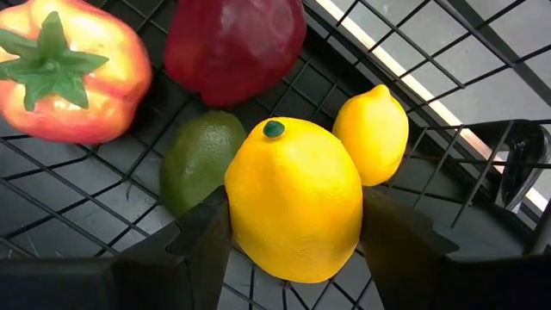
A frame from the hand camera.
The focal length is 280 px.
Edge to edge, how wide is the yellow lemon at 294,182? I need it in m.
0.044

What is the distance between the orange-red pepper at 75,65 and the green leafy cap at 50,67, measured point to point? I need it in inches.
0.4

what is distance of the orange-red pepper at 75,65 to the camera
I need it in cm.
14.4

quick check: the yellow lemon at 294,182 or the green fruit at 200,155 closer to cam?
yellow lemon

